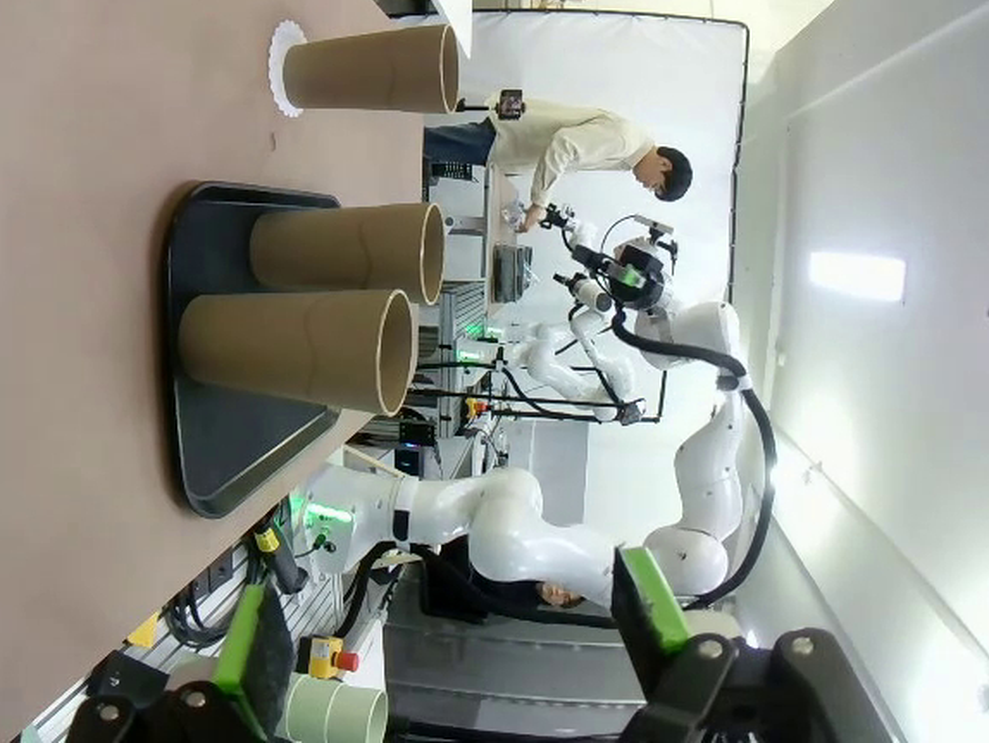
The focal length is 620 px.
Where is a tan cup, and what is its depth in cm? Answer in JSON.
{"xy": [381, 247], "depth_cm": 47.8}
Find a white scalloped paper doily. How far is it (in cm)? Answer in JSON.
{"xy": [288, 35], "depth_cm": 54.0}
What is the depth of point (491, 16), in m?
3.16
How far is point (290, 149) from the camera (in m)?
0.58
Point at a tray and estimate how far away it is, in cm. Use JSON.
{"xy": [231, 437], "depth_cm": 50.0}
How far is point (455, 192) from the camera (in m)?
3.11
